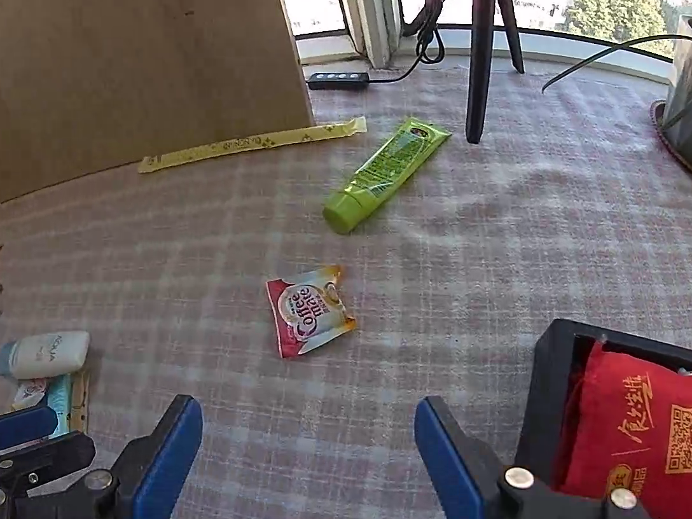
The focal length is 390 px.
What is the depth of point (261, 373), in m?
0.277
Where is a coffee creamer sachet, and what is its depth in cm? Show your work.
Pixel: (309, 311)
Edges: (274, 321), (344, 304)
Size in pixels = √((344 - 274)² + (321 - 304)²) = 72 px
Real size ≈ 5.2 cm
Distance = focal length · real size / size in pixels = 390 · 5.2 / 72 = 28.2 cm
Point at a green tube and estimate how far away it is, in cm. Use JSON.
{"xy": [385, 165], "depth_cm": 31.5}
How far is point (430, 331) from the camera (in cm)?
26.0
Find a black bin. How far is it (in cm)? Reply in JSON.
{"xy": [545, 402], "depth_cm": 18.0}
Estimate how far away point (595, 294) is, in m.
0.236
